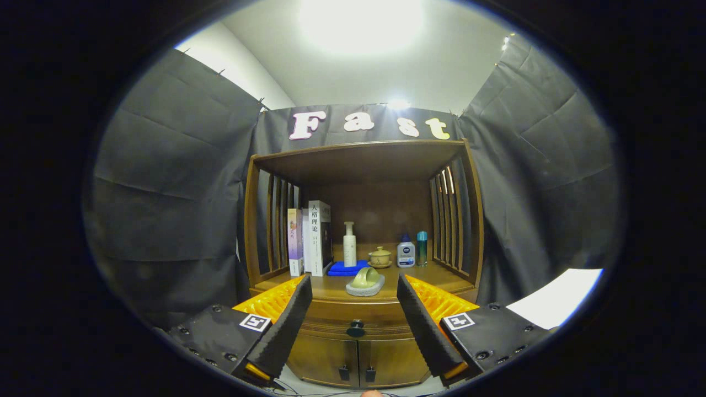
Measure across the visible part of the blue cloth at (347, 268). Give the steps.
Physical size ≈ 11.7 cm
Endpoints: (329, 269), (367, 267)
Apparent size = sqrt((367 - 329)^2 + (269 - 267)^2) = 38 px
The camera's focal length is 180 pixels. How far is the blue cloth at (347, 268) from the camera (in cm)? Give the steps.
Distance = focal length * physical size / apparent size = 180 * 11.7 / 38 = 55.4 cm
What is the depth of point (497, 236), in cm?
86.7
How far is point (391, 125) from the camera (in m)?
1.442
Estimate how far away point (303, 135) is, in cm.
133.0
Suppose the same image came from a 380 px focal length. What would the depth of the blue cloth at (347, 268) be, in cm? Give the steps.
Distance = focal length * physical size / apparent size = 380 * 11.7 / 38 = 117.0 cm
